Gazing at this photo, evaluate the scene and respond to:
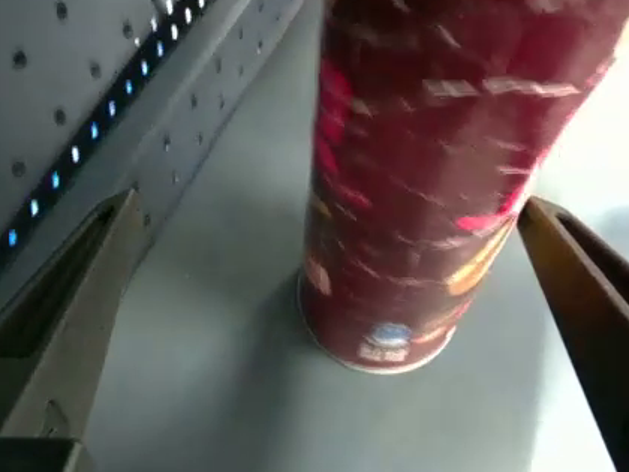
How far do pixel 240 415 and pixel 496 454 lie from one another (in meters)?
0.091

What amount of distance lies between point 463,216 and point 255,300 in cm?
10.8

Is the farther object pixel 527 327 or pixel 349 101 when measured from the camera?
pixel 527 327

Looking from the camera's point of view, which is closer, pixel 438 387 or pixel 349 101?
pixel 349 101

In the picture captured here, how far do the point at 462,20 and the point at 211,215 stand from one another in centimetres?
15.9

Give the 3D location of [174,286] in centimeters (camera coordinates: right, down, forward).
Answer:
(-5.7, 2.1, 19.7)

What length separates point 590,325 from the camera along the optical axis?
9.9 cm

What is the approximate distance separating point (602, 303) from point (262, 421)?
12.3 cm

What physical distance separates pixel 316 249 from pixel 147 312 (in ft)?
0.265

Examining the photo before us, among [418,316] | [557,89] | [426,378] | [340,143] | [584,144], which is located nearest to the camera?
[557,89]

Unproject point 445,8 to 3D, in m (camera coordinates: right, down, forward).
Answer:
(0.020, -0.036, 0.077)

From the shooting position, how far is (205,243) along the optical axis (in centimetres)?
21.0

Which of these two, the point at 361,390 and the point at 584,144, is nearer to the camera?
the point at 361,390

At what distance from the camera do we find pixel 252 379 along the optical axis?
0.184 metres

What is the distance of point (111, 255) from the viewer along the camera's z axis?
10.3 centimetres

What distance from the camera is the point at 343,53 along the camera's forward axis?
9.5cm

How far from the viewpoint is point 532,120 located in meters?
0.091

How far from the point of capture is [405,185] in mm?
109

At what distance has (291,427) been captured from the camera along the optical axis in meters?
0.176

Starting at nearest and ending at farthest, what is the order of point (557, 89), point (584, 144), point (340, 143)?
point (557, 89) < point (340, 143) < point (584, 144)

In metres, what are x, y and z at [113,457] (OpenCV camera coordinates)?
(-0.069, 0.076, 0.164)

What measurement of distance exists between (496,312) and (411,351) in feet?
0.161

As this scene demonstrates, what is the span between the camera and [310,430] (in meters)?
0.176
